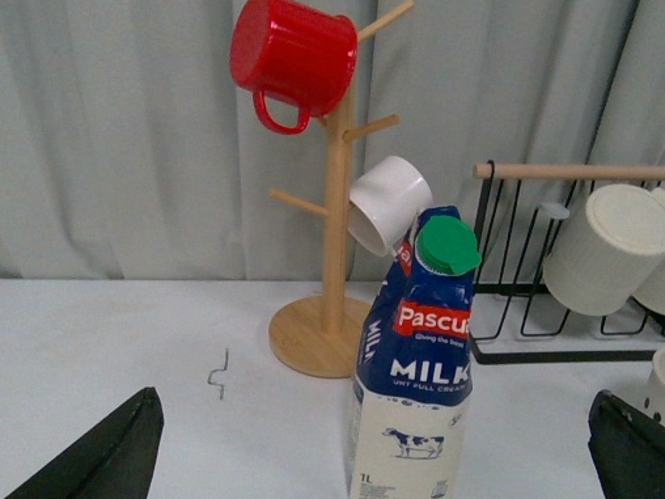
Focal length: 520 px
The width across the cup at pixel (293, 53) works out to 9 cm.
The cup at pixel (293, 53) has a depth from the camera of 35 cm.
